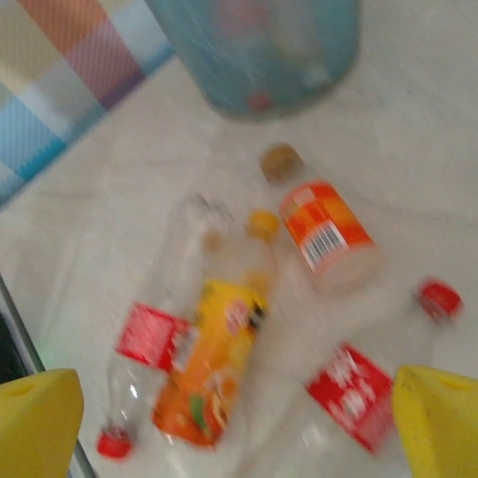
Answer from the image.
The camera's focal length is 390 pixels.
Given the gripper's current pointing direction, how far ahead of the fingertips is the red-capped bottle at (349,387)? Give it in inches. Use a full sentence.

Projected onto the approach axis, the distance from the fingertips to the red-capped bottle at (349,387) comes to 4.7 in.

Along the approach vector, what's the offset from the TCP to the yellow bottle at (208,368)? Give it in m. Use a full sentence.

The remaining forward travel before the fingers are even with the yellow bottle at (208,368) is 0.155 m.

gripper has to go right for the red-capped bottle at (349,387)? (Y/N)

Y.

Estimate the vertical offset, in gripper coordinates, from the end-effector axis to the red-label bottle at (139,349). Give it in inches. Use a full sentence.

The up/down offset of the red-label bottle at (139,349) from the tool axis, in the gripper's frame, is 6.0 in down.

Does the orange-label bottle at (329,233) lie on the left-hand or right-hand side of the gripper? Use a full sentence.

The orange-label bottle at (329,233) is positioned to the gripper's right.

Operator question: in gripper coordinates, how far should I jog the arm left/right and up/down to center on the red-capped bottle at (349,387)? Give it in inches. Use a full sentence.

The in-plane displacement from the gripper axis to the red-capped bottle at (349,387) amounts to 3.0 in to the right and 5.0 in down.

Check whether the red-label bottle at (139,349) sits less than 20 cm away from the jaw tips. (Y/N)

N.

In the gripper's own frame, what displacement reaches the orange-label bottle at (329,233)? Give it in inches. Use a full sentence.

Using the gripper's own axes, the move from the fingertips to the orange-label bottle at (329,233) is 3.0 in to the right, 2.4 in down and 8.4 in forward.

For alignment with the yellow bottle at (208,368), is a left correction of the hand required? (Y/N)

Y.

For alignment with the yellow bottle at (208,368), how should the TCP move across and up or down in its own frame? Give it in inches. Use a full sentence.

The in-plane displacement from the gripper axis to the yellow bottle at (208,368) amounts to 0.7 in to the left and 5.8 in down.

